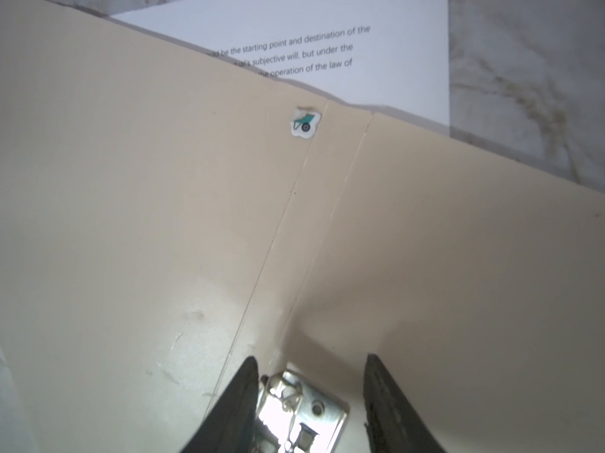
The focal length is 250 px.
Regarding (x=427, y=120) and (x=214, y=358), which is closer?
(x=427, y=120)

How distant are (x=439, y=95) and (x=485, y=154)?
2.9cm

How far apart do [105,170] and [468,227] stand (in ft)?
0.586

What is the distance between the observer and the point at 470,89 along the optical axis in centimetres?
9.7

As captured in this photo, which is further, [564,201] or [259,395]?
[259,395]

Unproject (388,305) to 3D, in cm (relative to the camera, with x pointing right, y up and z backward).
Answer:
(3.6, -3.1, -10.4)

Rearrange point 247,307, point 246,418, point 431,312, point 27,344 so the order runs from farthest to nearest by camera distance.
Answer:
point 27,344, point 247,307, point 431,312, point 246,418

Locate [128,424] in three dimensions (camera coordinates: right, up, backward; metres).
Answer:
(-0.087, -0.093, -0.132)

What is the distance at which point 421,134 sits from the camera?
0.100m

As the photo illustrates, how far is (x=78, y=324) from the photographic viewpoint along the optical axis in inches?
5.57

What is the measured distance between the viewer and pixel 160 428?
12.7 centimetres

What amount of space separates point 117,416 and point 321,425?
106 mm

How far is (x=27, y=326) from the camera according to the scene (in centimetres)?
15.2

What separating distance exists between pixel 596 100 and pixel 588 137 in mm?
13

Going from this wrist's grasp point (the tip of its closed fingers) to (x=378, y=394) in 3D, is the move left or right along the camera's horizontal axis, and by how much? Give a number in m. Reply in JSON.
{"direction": "right", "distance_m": 0.020}

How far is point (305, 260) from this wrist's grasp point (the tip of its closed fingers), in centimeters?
4.0

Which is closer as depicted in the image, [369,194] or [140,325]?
[369,194]

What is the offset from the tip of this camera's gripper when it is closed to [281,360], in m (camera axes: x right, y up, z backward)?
(-0.012, -0.007, -0.022)

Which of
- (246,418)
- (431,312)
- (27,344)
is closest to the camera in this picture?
(246,418)

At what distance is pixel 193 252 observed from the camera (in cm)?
12.6

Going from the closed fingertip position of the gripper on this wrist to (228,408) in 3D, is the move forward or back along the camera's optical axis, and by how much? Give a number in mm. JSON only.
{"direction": "back", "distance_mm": 25}

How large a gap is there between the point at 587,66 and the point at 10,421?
0.321 m

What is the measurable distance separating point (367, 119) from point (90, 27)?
0.166 meters

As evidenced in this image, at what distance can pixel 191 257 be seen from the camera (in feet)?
0.416

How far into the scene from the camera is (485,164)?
0.308ft

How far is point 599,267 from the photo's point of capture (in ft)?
0.275

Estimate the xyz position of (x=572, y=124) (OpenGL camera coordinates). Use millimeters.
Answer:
(99, 35, -88)
